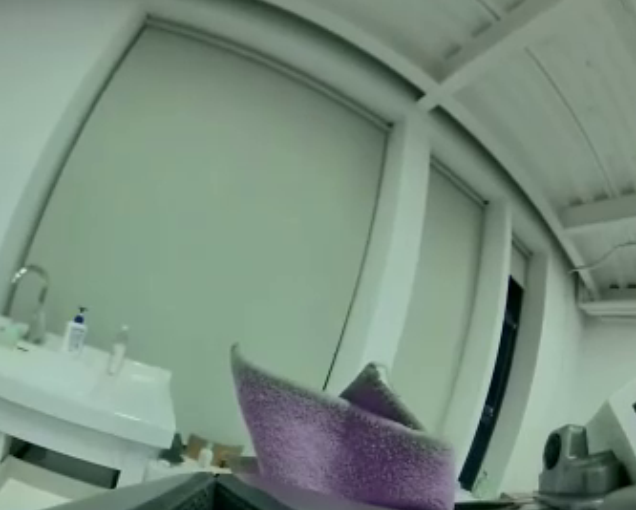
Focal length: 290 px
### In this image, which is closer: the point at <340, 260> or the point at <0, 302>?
The point at <0, 302>

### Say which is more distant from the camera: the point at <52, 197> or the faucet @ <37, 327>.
The point at <52, 197>

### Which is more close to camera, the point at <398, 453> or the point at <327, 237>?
The point at <398, 453>

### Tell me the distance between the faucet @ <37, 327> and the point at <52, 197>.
24.5 inches

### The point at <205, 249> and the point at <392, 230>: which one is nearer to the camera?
The point at <205, 249>

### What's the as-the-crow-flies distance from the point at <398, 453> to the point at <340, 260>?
57.7 inches

